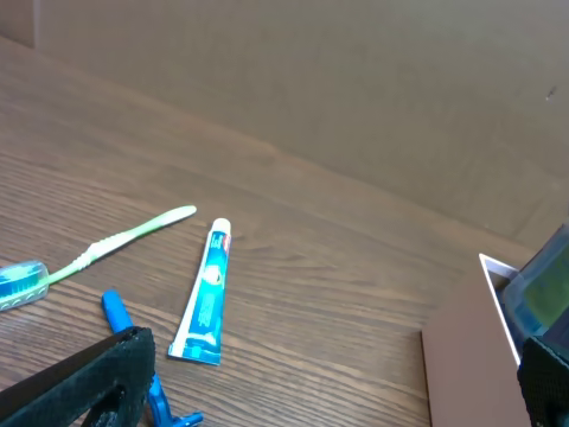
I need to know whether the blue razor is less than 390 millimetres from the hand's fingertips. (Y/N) Y
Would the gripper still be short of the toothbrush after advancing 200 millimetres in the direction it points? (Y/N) N
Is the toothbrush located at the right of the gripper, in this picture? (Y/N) N
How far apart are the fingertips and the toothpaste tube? 196 millimetres
